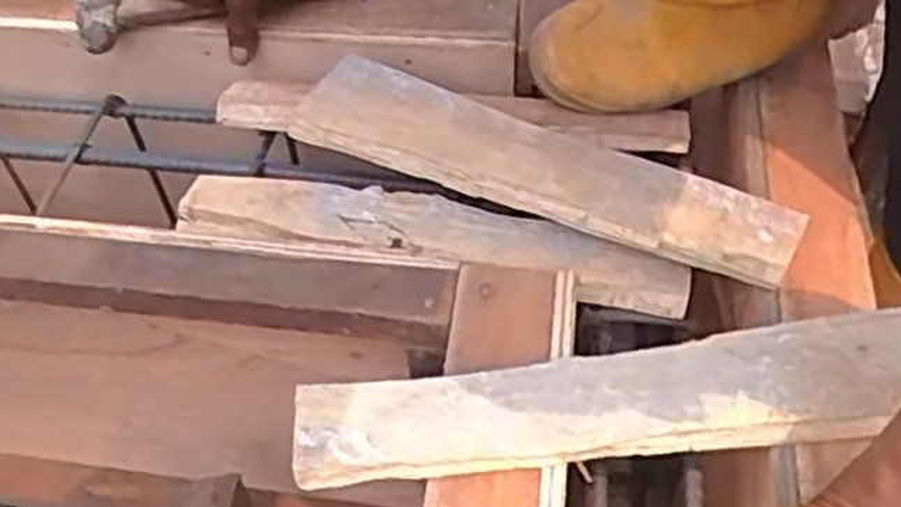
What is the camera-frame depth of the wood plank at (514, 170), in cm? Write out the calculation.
Edge pixels: (309, 94), (797, 249)
True size across the line of sight ≈ 34.3 cm
Size in the image = √((797 − 309)² + (249 − 94)²) = 512 px
Focal length ≈ 930 px
Depth = focal length × true size / size in the image = 930 × 34.3 / 512 = 62.3 cm
